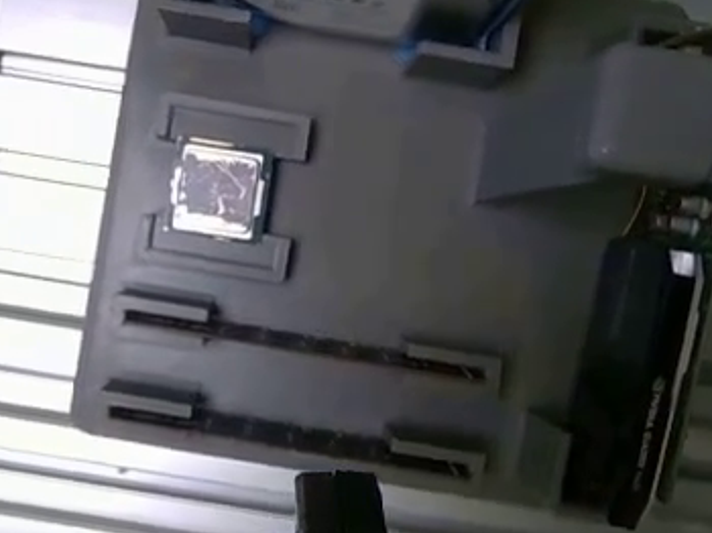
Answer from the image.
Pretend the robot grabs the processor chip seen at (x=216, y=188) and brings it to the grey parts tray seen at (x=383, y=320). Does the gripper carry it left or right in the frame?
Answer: right
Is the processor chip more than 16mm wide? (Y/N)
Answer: Y
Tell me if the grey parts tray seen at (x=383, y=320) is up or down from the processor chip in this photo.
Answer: down
